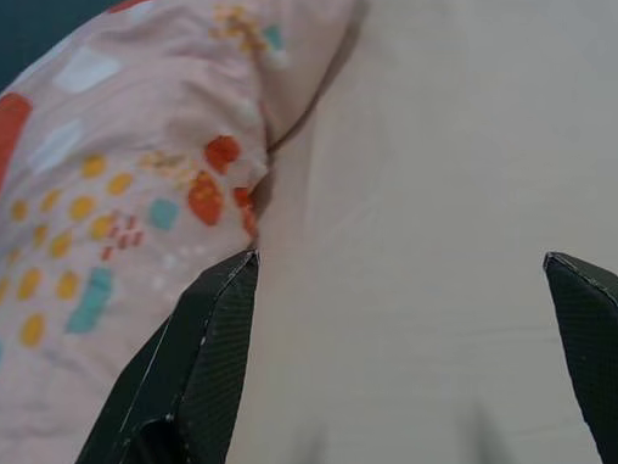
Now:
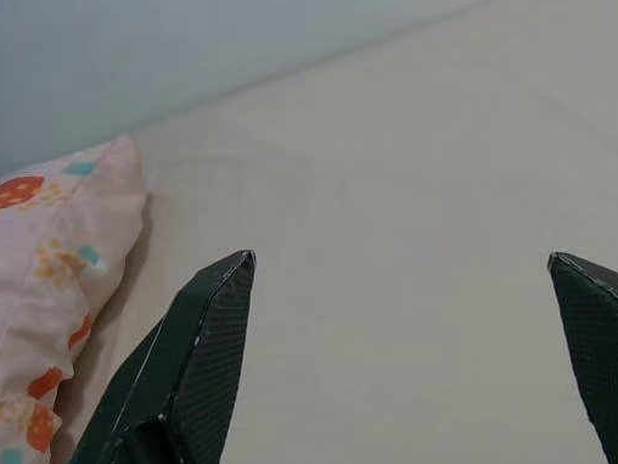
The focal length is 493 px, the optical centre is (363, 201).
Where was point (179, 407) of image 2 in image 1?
on the gripper
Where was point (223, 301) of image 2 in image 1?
on the gripper
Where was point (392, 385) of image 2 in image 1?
out of view
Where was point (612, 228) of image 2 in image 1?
out of view
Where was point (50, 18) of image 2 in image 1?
out of view
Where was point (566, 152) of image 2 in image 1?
out of view
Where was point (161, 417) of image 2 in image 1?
on the gripper
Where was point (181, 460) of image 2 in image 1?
on the gripper
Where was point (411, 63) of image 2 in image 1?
out of view
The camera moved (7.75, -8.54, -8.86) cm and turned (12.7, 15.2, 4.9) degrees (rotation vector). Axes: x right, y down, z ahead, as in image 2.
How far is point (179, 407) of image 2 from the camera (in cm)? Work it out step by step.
Match in image 1: it moves with the camera, so can't triangulate
Depth by eye ≈ 6.9 cm
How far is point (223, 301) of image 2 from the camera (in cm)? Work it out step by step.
Match in image 1: it moves with the camera, so can't triangulate
Depth by eye ≈ 8.9 cm
